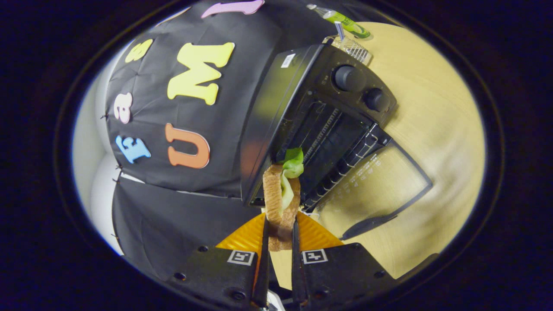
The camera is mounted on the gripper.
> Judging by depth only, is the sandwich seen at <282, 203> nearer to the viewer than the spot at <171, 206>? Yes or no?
yes
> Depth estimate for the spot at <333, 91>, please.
13.6cm
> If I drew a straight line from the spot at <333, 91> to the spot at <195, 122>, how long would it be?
64.4cm
